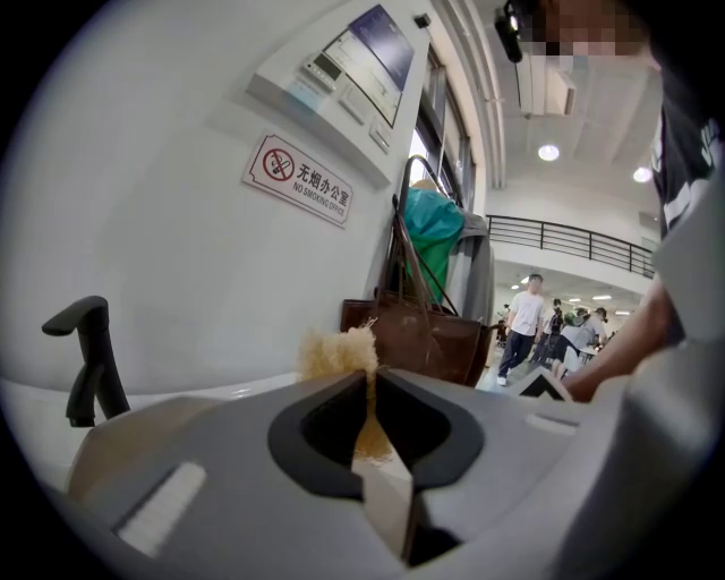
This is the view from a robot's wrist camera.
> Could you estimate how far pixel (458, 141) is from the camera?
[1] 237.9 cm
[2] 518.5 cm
1
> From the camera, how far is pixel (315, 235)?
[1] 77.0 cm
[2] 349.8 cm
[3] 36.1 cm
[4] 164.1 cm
3
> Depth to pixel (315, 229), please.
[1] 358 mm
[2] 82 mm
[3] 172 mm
1
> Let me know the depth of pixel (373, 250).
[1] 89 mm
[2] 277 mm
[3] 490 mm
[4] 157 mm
3
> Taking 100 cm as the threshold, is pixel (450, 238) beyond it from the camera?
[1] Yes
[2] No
2
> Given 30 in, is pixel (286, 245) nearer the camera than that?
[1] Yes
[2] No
1
